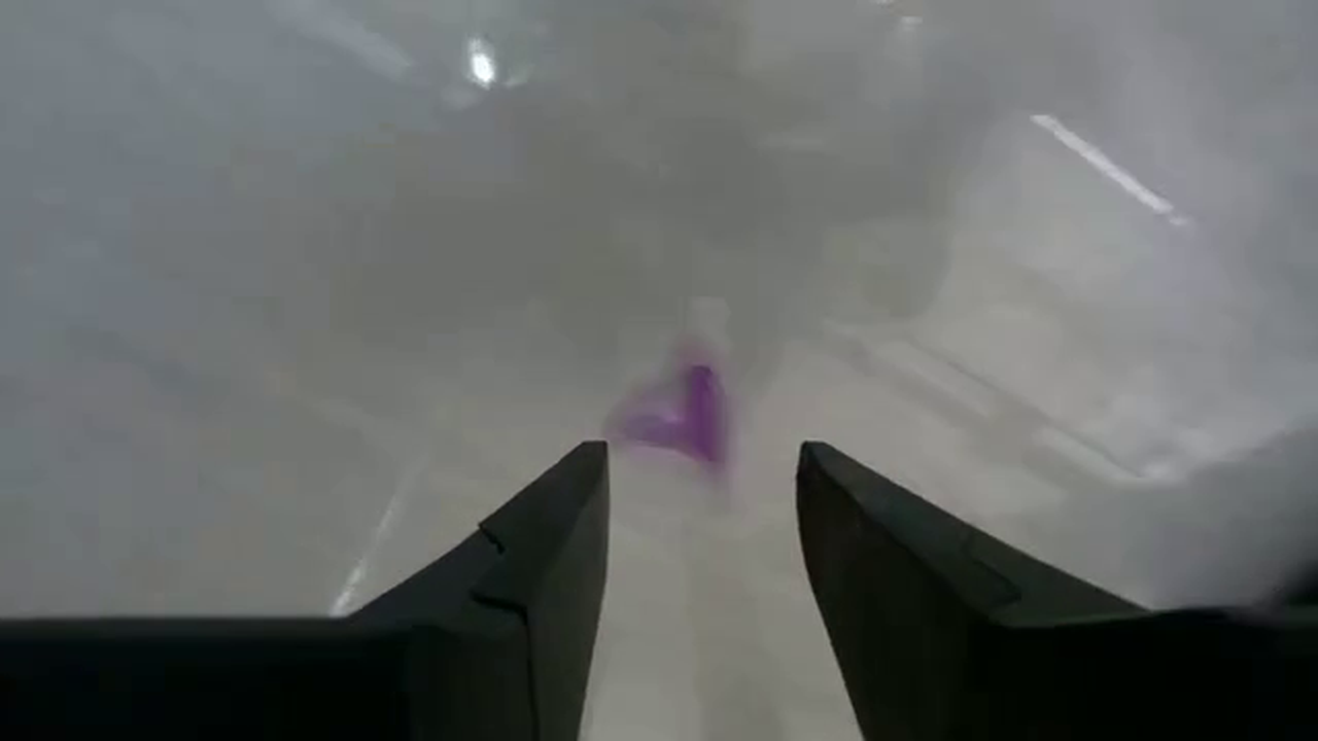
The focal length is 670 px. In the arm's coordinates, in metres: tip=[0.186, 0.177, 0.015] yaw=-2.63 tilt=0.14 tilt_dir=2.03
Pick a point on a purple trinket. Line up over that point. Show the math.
Purple trinket: pixel (680, 414)
Spot straight below the gripper: (711, 409)
Offset right in the image ≈ -0.005 m
Offset up in the image ≈ -0.002 m
Image right, in the arm's axes = (cos(yaw), sin(yaw)) = (cos(-2.63), sin(-2.63)) = (-0.872, -0.490)
Image up, in the arm's axes = (-sin(yaw), cos(yaw)) = (0.490, -0.872)
Move = offset right × image right + offset up × image up = -0.005 × (-0.872, -0.490) + (-0.002) × (0.490, -0.872) = (0.003, 0.004) m
Target = tip + move = (0.186, 0.177) + (0.003, 0.004) = (0.189, 0.181) m
Distance to move = √(0.003² + 0.004²) = 0.005 m
Lined up before the move (within 0.02 m)? 0.005 < 0.02, so yes
